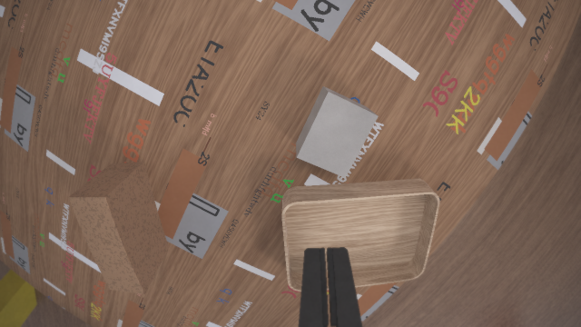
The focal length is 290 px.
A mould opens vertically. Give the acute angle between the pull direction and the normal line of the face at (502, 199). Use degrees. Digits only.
0

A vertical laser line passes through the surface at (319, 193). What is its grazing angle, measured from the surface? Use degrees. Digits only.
0

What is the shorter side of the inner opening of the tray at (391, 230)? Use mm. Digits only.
107

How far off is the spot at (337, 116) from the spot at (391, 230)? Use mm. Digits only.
151

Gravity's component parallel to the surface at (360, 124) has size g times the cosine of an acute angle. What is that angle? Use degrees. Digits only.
90

